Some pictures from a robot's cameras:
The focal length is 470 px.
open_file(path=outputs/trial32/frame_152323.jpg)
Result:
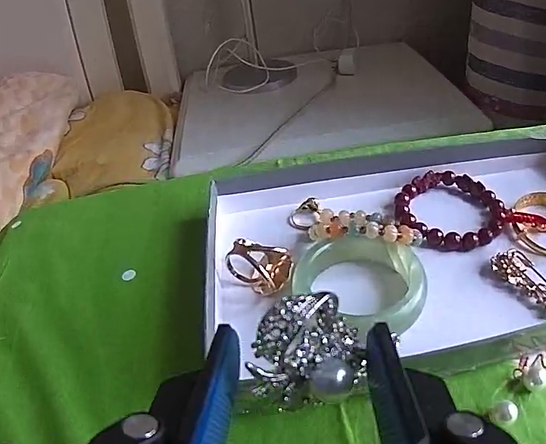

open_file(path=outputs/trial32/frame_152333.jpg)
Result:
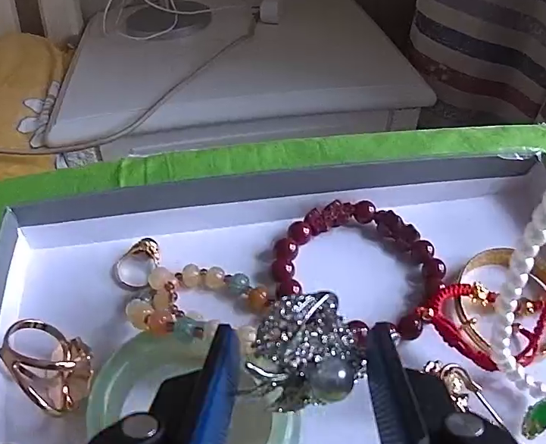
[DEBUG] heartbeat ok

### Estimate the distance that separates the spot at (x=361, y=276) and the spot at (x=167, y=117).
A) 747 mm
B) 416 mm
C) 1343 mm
B

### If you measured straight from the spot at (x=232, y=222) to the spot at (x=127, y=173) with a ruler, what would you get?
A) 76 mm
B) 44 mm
A

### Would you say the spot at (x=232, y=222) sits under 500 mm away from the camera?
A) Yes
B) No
A

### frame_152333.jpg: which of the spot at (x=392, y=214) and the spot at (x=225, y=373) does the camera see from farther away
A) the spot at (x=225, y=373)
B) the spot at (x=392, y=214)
B

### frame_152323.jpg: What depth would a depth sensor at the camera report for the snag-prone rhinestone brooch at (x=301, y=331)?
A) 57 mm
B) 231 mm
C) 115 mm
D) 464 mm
C

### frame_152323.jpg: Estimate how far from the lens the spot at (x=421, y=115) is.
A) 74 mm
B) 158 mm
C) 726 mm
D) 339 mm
C

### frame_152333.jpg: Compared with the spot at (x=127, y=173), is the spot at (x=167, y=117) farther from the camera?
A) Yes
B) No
A

